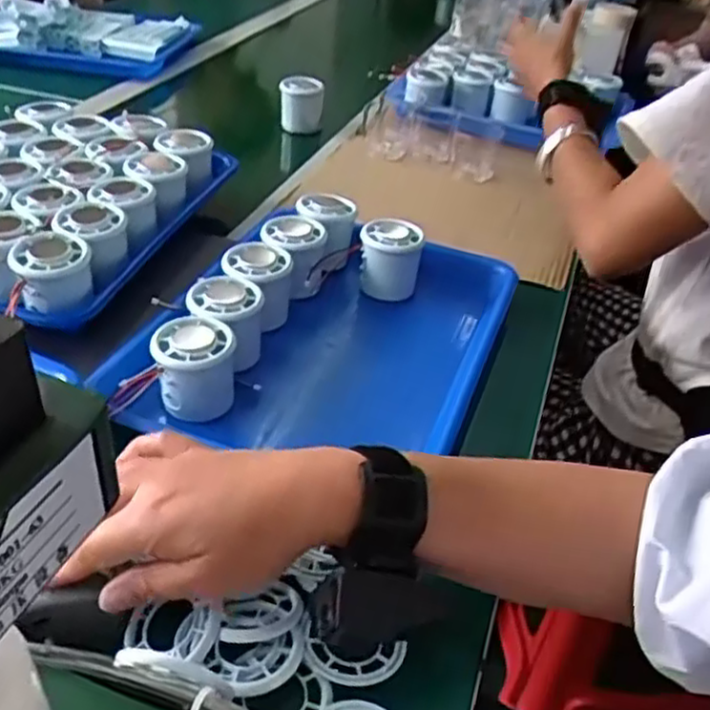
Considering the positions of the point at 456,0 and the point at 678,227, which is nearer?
the point at 678,227

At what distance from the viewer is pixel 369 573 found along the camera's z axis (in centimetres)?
35.1

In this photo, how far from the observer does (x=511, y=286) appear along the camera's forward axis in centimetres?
66.3

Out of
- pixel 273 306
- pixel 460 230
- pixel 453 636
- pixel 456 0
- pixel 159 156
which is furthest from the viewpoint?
pixel 456 0

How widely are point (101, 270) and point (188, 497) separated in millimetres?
300

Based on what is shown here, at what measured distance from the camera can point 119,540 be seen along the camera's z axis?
13.47 inches

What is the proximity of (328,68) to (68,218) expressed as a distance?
1.781 m

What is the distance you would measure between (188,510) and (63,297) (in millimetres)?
278

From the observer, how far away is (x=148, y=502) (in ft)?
1.145

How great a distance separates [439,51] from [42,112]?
25.45 inches

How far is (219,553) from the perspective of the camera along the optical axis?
33.8 centimetres

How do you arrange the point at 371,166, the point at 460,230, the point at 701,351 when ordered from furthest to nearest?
the point at 460,230
the point at 371,166
the point at 701,351

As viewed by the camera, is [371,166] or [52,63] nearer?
[371,166]

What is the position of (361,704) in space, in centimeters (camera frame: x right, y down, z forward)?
(0.3, 17.3, 36.2)

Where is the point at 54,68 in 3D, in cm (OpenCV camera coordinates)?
(-44.4, -42.4, 108.3)

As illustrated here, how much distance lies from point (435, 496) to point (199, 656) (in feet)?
0.467

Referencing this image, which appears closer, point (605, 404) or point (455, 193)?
point (605, 404)

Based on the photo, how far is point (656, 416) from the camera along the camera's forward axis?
2.613 feet

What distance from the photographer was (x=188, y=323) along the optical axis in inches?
20.49

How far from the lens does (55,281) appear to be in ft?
1.767

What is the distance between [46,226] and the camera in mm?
575

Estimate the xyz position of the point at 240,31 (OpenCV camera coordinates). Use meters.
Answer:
(-0.287, -0.814, 1.845)

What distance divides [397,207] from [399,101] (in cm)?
14.3
